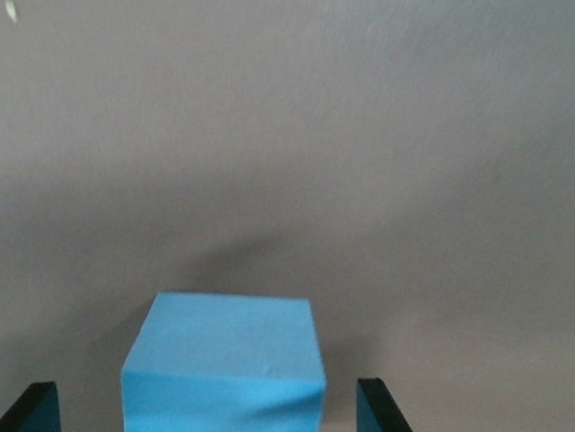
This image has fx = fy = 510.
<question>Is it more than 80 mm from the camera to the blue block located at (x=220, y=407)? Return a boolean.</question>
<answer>True</answer>
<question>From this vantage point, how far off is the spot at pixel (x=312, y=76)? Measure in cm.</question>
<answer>18.8 cm.</answer>
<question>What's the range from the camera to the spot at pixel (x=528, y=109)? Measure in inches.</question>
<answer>Around 7.6 in.</answer>
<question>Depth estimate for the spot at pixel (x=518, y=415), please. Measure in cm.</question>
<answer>Estimated at 22.6 cm.</answer>
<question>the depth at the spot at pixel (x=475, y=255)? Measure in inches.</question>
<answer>About 8.2 in.</answer>
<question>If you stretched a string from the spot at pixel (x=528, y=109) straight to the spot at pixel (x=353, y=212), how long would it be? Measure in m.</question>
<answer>0.074 m or so.</answer>
